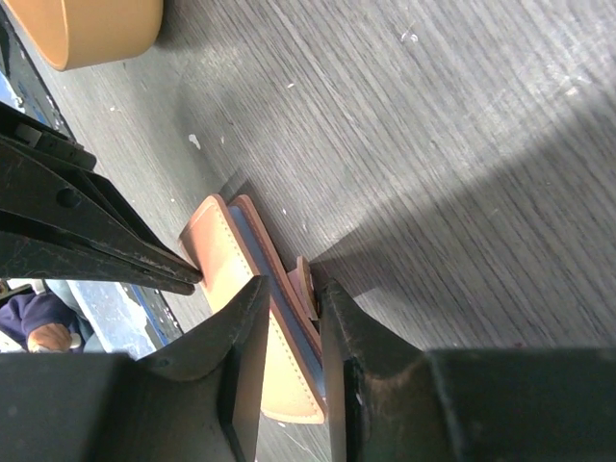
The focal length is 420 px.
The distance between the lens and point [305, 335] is 16.9 cm.
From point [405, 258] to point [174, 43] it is 13.6 cm.
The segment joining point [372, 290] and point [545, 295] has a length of 5.8 cm.
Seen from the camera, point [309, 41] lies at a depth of 12.4 cm.
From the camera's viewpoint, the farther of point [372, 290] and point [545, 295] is point [372, 290].
